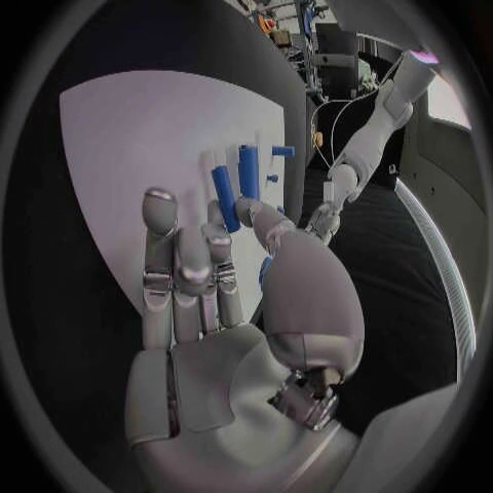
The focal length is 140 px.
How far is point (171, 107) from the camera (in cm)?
8.2
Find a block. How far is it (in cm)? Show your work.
Pixel: (248, 169)
Opposite edges: (238, 172), (258, 171)
Size in the image = √((258 − 238)² + (172 − 171)²) = 20 px
Actual size ≈ 2.3 cm
Depth = focal length × actual size ÷ size in the image = 140 × 2.3 ÷ 20 = 16.1 cm
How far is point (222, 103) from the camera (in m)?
0.123
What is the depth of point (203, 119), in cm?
11.1
